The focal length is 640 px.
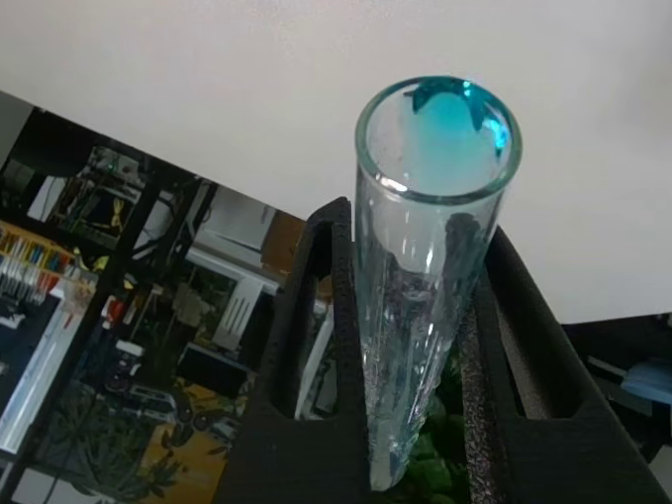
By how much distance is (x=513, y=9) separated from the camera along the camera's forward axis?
0.18 metres

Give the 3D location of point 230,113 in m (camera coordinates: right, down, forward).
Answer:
(-0.056, -0.074, 0.340)

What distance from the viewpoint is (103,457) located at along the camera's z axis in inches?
148.90

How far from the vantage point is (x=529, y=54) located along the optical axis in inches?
7.57

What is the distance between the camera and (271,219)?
2.87m

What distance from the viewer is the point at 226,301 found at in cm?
298.1

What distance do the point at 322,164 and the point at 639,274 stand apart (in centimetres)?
17.8

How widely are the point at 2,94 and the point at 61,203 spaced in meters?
2.20

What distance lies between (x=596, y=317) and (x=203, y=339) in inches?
102.95

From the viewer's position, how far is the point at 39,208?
2.82 m

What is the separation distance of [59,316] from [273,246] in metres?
0.85

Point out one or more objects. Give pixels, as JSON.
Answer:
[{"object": "tube", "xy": [421, 289]}]

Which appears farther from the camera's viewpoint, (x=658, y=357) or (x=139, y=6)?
(x=658, y=357)

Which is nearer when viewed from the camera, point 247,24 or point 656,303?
point 247,24

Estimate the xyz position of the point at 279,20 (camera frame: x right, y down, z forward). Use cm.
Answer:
(-2.0, -8.5, 23.2)

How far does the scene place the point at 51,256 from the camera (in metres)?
2.22

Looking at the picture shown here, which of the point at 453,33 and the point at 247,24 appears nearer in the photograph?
the point at 453,33

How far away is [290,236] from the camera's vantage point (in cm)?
260.2
